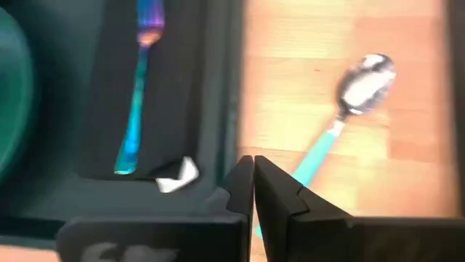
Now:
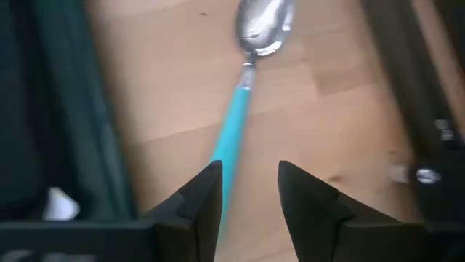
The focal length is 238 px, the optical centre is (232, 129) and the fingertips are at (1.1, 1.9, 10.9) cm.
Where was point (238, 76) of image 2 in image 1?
[329, 123]
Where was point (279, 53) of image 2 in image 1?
[367, 116]
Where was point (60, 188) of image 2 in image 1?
[191, 157]
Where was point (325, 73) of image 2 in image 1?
[400, 142]
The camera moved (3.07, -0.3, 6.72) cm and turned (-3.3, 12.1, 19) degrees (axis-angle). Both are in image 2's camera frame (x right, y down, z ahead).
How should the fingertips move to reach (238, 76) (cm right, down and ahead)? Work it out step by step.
Match in image 1: (329, 123)
Lens distortion: small
With the camera's turn undone = (329, 123) rotated by (3.3, -12.1, -19) degrees = (267, 88)
Parallax in x = 267 - 238 = 29 px
Pixels from centre = 267 - 232 = 35 px
Depth = (focal length × move right - pixels from centre × move ahead) / parallax = (238 × 3.07 - 35 × 6.72) / 29 = (730.66 - 235.2) / 29 = 495.46 / 29 = 17.1 cm
Right of the camera = (x - centre x) × depth / focal length = (238 - 232) × 17.1 / 238 = 0.4 cm
Down from the camera = (y - centre y) × depth / focal length = (76 - 129) × 17.1 / 238 = -3.8 cm
Offset = (right, down, depth) - fingertips = (0.4, -3.8, 17.1) - (1.1, 1.9, 10.9) = (-0.7, -5.7, 6.2) cm
Between the fingers? no
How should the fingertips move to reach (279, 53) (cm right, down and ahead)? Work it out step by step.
Match in image 1: (367, 116)
Lens distortion: small
With the camera's turn undone = (367, 116) rotated by (3.3, -12.1, -19) degrees = (296, 72)
Parallax in y = 72 - 53 = 19 px
Pixels from centre = 72 - 129 = -57 px
Depth = (focal length × move down - pixels from centre × move ahead) / parallax = (238 × (-0.3) - (-57) × 6.72) / 19 = (-71.4 - (-383.04)) / 19 = 311.64 / 19 = 16.4 cm
Right of the camera = (x - centre x) × depth / focal length = (279 - 232) × 16.4 / 238 = 3.2 cm
Down from the camera = (y - centre y) × depth / focal length = (53 - 129) × 16.4 / 238 = -5.2 cm
Offset = (right, down, depth) - fingertips = (3.2, -5.2, 16.4) - (1.1, 1.9, 10.9) = (2.1, -7.1, 5.5) cm
Between the fingers? no
